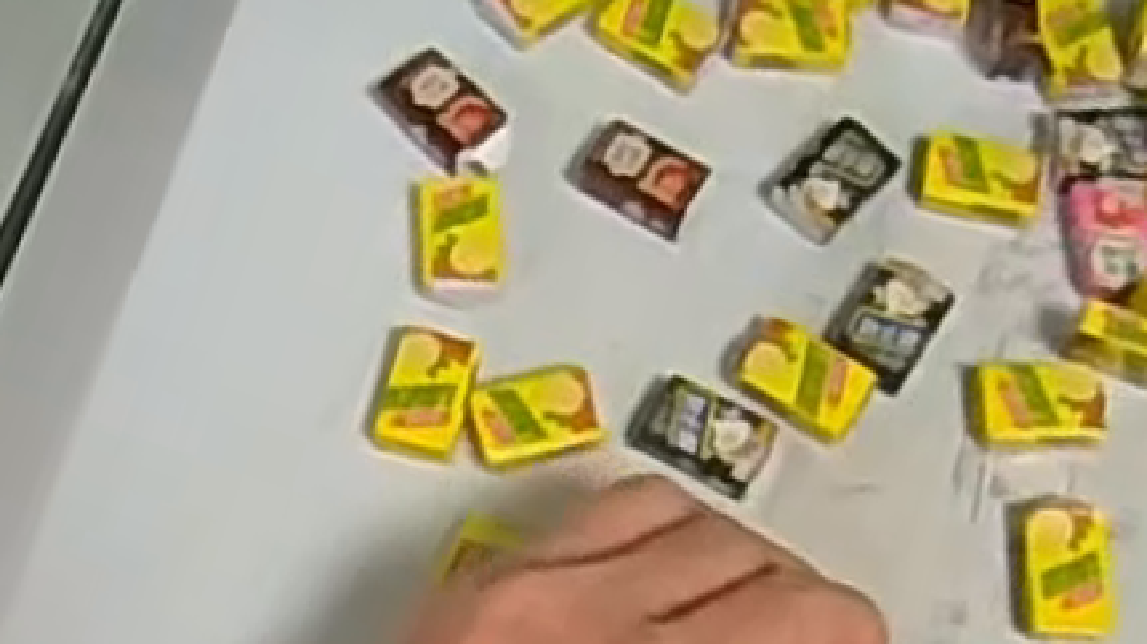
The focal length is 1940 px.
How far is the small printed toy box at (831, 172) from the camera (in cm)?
41.8
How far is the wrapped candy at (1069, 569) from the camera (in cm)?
38.7
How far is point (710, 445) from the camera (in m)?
0.389
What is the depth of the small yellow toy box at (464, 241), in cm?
40.4
